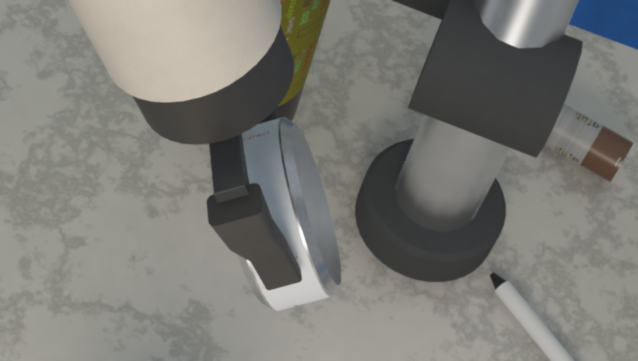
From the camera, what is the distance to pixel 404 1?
947 mm

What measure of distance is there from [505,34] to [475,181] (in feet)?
0.382

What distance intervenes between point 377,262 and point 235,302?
0.103 meters

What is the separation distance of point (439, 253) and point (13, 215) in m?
0.278

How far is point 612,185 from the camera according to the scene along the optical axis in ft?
3.496

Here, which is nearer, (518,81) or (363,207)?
(518,81)

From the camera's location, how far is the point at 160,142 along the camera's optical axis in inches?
39.73

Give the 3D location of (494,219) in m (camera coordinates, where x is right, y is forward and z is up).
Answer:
(0.118, 0.985, -0.026)

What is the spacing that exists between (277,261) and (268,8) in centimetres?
11.3

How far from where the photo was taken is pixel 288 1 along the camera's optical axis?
898 mm

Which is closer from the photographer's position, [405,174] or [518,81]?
[518,81]

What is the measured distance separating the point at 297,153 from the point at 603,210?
450 mm

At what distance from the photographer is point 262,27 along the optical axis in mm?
560

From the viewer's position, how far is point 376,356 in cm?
94.9

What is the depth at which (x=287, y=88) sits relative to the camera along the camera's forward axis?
23.32 inches

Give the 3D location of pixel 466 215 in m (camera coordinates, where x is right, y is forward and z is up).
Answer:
(0.096, 0.961, -0.023)

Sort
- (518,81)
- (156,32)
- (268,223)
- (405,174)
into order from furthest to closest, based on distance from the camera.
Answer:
1. (405,174)
2. (518,81)
3. (268,223)
4. (156,32)

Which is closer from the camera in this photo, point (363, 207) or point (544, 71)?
point (544, 71)

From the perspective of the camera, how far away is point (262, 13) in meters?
0.558

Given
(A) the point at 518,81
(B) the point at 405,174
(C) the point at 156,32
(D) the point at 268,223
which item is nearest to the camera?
(C) the point at 156,32

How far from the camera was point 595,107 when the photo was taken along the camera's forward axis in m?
1.104

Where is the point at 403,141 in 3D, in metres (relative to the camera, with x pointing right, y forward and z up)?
(0.058, 1.011, 0.027)

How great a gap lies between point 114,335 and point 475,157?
25.1 cm
